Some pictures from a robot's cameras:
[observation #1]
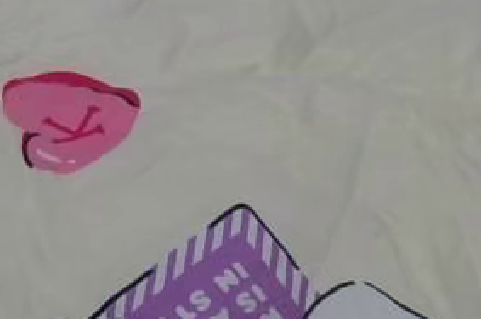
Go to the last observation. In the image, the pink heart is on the left.
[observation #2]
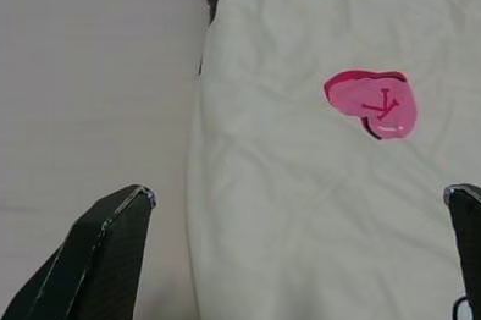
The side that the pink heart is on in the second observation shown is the right.
